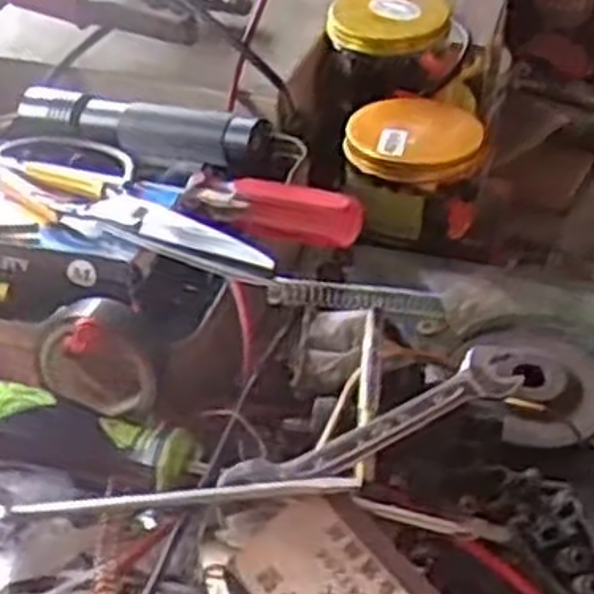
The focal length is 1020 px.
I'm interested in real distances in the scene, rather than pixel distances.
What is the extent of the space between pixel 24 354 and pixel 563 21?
82.0cm

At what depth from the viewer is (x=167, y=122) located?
0.563 meters

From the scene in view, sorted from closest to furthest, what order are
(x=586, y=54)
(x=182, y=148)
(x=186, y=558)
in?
(x=186, y=558), (x=182, y=148), (x=586, y=54)

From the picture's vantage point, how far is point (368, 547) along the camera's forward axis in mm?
406

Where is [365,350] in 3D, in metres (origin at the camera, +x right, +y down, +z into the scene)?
(0.031, 0.024, 0.467)

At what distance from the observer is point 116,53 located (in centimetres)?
67.5

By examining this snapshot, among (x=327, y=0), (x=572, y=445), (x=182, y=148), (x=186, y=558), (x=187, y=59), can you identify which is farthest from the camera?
(x=327, y=0)

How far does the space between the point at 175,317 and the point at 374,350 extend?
100 millimetres

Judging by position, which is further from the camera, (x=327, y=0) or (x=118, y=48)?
(x=327, y=0)

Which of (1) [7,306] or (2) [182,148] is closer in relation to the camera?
(1) [7,306]

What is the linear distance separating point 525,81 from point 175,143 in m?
0.543

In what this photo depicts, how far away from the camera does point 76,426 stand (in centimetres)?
44.5

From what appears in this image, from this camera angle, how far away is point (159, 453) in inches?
16.88

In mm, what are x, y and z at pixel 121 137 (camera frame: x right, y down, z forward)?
(-99, -90, 574)

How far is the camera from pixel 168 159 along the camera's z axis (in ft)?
1.889

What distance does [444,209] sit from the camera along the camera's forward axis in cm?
62.7

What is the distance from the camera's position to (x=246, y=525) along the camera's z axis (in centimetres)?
40.7

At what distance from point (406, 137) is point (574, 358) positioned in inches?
6.64

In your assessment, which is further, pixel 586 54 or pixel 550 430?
pixel 586 54

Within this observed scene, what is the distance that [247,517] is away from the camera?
0.409m

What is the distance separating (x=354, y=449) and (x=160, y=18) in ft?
1.109

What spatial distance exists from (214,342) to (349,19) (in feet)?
0.960

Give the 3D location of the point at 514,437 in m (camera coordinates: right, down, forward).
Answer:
(0.102, 0.066, 0.482)
